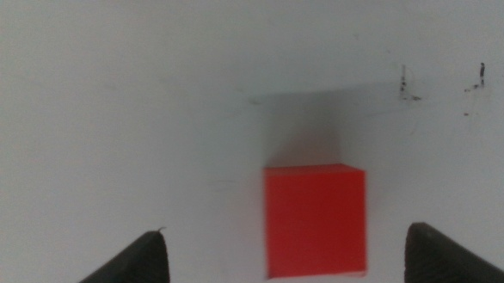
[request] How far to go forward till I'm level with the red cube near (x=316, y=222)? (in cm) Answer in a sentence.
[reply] Looking down the gripper's axis, the fingertips are behind the red cube near (x=316, y=222) by 5.3 cm.
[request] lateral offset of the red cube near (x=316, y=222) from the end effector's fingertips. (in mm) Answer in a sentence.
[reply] The horizontal offset in the image from the tool tip to the red cube near (x=316, y=222) is 14 mm to the right.
